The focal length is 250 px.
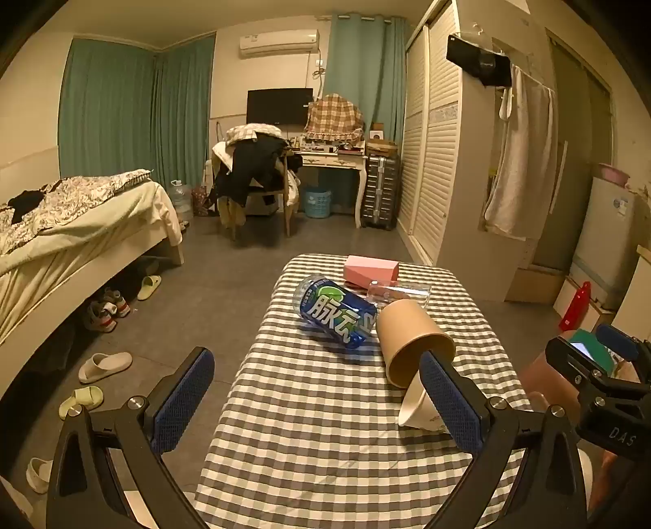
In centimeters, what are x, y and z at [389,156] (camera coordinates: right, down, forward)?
(67.5, -112.2, 204.3)

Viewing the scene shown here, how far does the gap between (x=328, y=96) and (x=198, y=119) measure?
63.85 inches

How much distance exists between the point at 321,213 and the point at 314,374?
2.360m

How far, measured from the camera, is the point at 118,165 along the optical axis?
202.8 centimetres

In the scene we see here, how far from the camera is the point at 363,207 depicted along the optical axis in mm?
2283

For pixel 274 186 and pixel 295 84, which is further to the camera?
pixel 295 84

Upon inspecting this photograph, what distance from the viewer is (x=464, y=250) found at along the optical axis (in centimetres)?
119.7

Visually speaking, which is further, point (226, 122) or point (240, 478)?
point (226, 122)

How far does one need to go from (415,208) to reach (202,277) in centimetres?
164.8

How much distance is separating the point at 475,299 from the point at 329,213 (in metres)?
1.727

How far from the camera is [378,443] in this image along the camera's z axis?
206mm

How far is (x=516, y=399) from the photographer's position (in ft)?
0.733

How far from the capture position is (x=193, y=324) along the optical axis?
106.0 cm

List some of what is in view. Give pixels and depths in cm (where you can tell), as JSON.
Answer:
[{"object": "blue drink bottle", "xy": [336, 311], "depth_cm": 31.2}, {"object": "pink box", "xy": [371, 269], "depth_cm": 43.4}, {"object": "bed", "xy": [73, 236]}, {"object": "clear glass cup", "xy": [401, 293]}, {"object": "brown paper cup", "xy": [415, 346]}]

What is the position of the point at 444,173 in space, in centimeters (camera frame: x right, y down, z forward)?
(75.9, -62.1, 124.5)

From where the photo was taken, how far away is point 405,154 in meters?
2.129

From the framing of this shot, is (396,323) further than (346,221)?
No

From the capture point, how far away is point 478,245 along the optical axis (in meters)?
1.168
